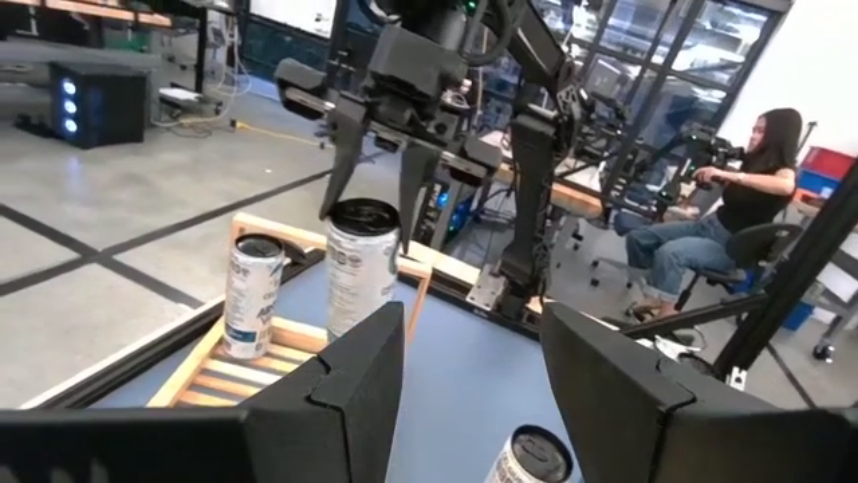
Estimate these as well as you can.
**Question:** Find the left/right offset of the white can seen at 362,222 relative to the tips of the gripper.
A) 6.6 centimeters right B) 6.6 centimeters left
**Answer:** B)

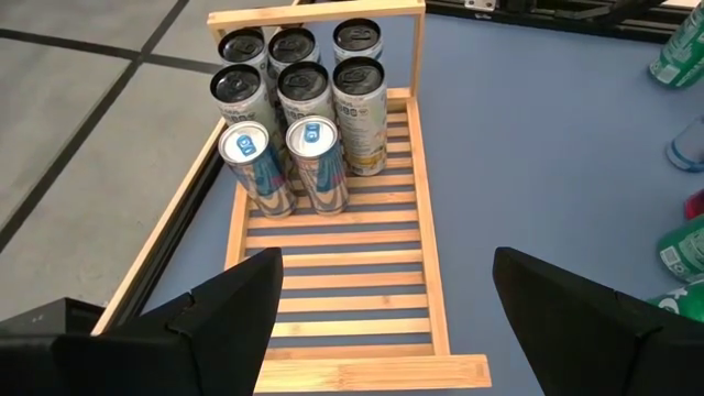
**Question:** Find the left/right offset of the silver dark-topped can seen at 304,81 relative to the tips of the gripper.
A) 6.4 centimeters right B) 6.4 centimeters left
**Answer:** B)

